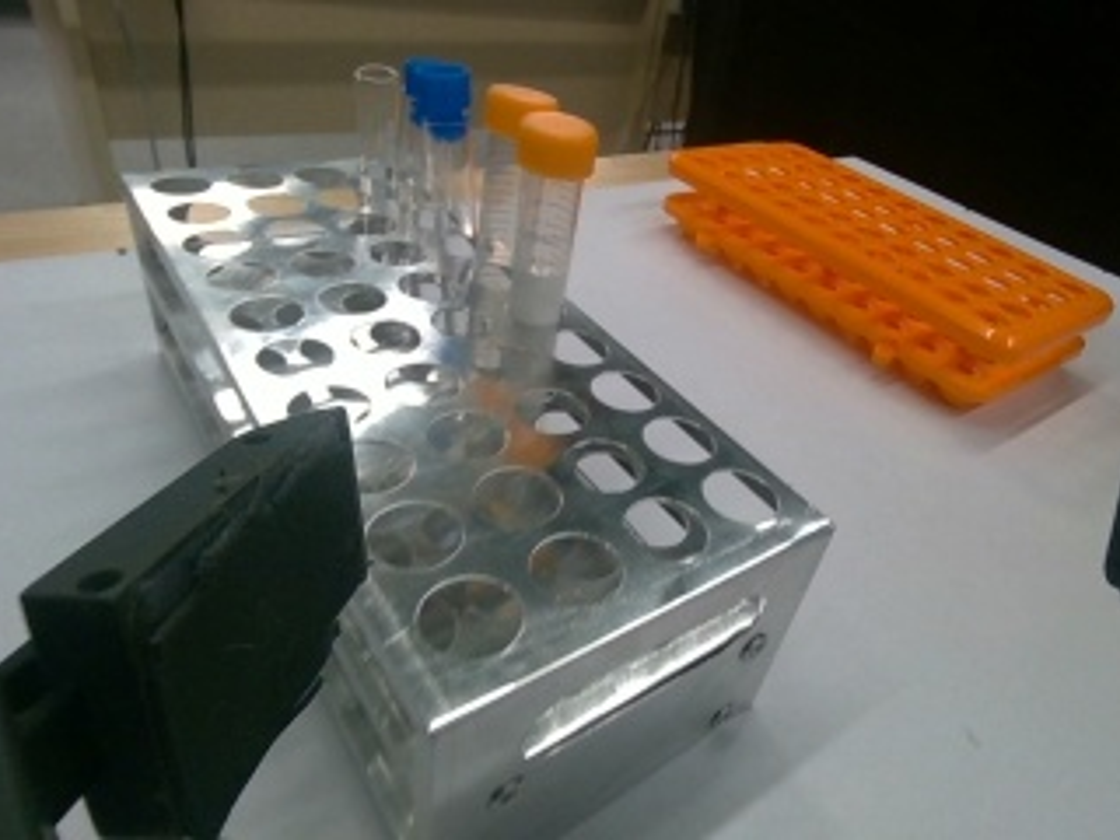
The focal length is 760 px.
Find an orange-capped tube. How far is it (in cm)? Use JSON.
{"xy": [558, 134], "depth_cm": 19.3}
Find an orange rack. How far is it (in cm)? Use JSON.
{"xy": [960, 309], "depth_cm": 35.6}
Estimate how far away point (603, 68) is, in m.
1.81
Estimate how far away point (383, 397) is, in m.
0.18
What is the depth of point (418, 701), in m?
0.12
